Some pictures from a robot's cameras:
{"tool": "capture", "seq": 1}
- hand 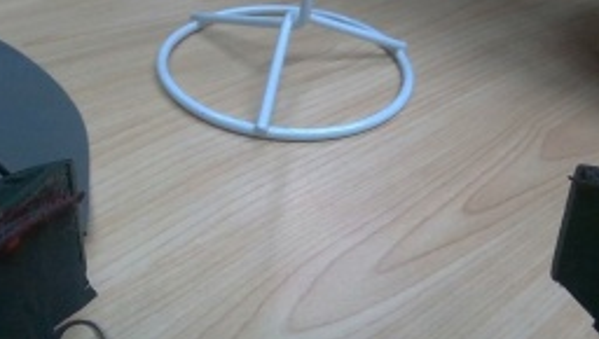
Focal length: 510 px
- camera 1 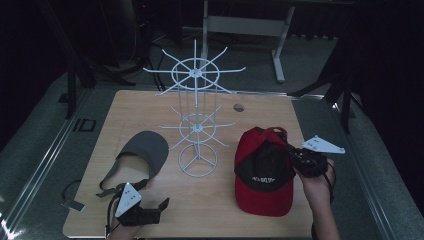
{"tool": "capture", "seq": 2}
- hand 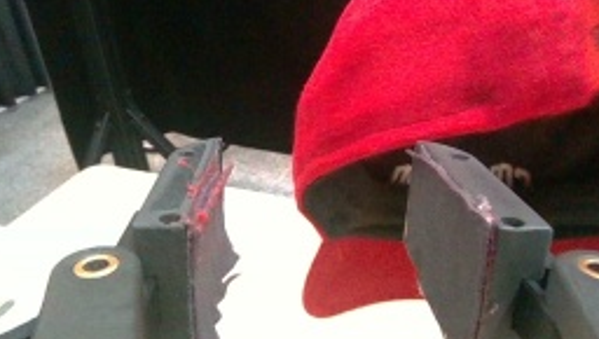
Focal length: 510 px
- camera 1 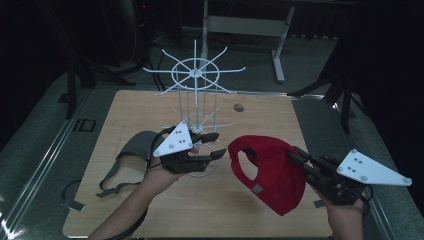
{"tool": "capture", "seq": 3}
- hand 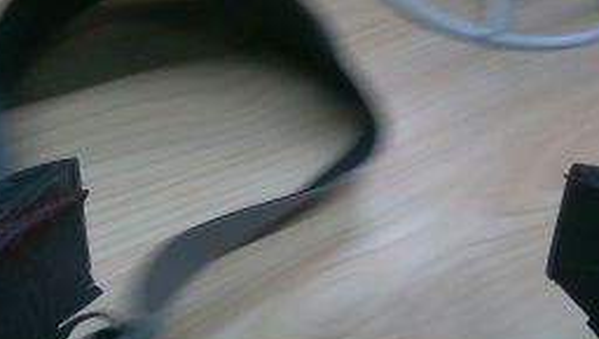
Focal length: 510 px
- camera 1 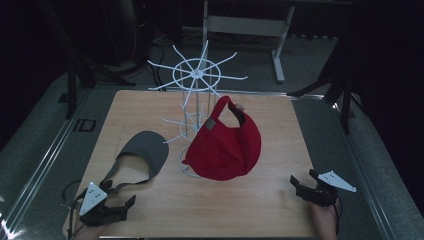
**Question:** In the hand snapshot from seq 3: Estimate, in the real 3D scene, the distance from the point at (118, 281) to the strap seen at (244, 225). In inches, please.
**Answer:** 1.7

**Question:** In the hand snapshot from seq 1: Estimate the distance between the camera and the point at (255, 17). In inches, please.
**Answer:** 10.9

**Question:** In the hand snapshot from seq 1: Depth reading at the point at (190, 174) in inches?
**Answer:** 8.1

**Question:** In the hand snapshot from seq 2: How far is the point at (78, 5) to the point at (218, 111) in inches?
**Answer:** 20.1

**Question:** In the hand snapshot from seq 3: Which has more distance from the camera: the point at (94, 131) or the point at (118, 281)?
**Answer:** point at (94, 131)

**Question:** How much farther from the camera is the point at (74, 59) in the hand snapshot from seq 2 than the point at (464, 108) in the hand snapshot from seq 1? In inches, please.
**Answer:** 47.3

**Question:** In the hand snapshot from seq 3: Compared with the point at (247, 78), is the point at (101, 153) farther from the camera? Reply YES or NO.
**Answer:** NO

